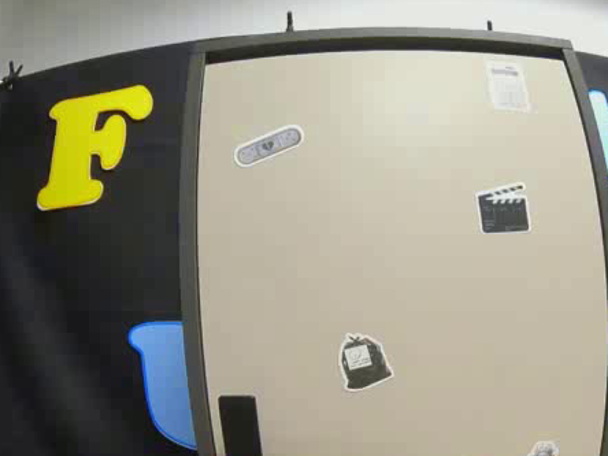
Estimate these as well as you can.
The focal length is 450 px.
How much further from the lens than the spot at (297, 415) is the spot at (114, 348)? Answer in a sentence. Answer: Measured from the camera, the spot at (114, 348) sits behind the spot at (297, 415) by 47.8 cm.
Distance between the dark vertical handle at (245, 455) and the shoe cabinet at (404, 228) please
Answer in a sentence. Answer: Between the dark vertical handle at (245, 455) and the shoe cabinet at (404, 228), the distance is 24.8 cm.
How far is the spot at (102, 437) from where the picture was taken? Answer in a sentence. Answer: The depth of the spot at (102, 437) is 75.4 cm.
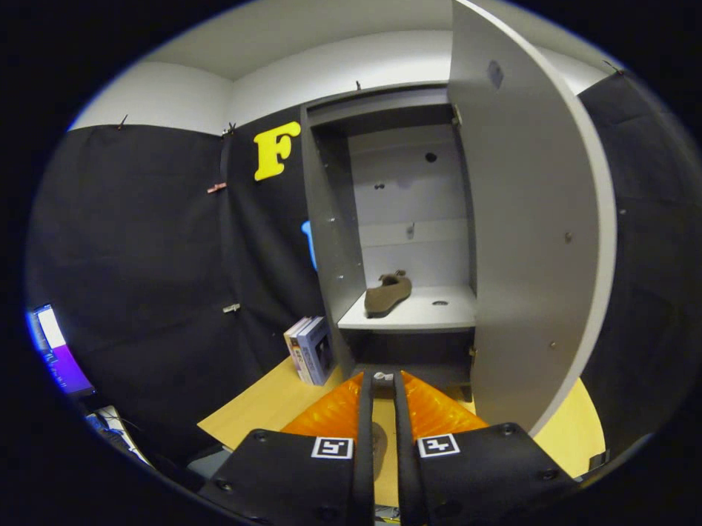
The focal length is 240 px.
Distance between the shelf at (420, 311) and the wooden table at (257, 407) please
Answer in a sentence. Answer: Between the shelf at (420, 311) and the wooden table at (257, 407), the distance is 61.6 cm.
How far is the cabinet at (389, 218) from where the picture was taken? Answer in a sentence. Answer: The depth of the cabinet at (389, 218) is 75.8 cm.
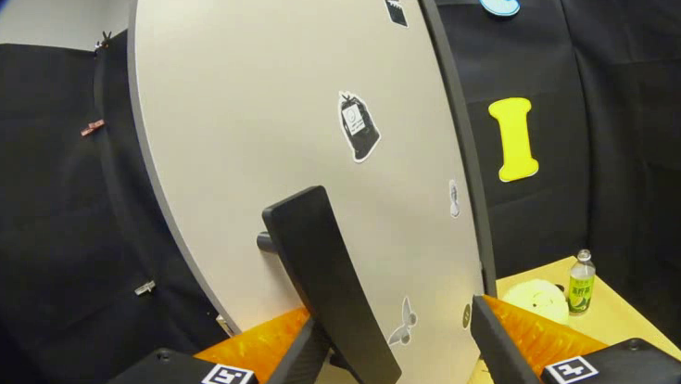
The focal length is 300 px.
Distance between the drink bottle at (582, 282) and the spot at (498, 166) please
Answer in a sentence. Answer: Between the drink bottle at (582, 282) and the spot at (498, 166), the distance is 50.6 cm.
How far is the drink bottle at (582, 282) from where the picture was taken? Answer in a sentence. Answer: The depth of the drink bottle at (582, 282) is 49.1 cm.
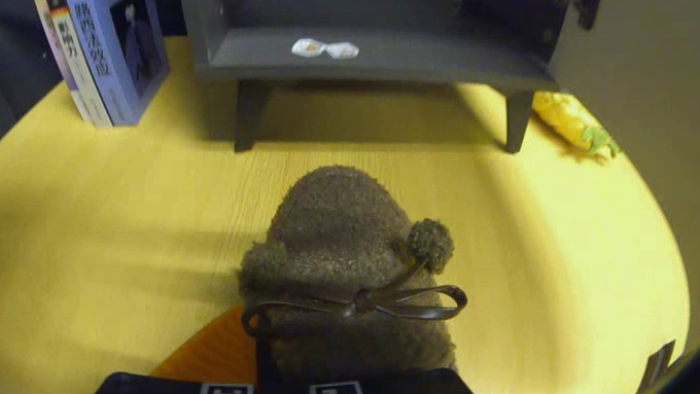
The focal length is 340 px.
Distance between the spot at (181, 66) and the open grey shoe cabinet at (370, 51) please
Answer in a sentence. Answer: Between the spot at (181, 66) and the open grey shoe cabinet at (370, 51), the distance is 34.7 cm.
How far is the spot at (156, 224) from where the picture was taken? Answer in a sentence. Answer: The depth of the spot at (156, 224) is 26.2 cm.
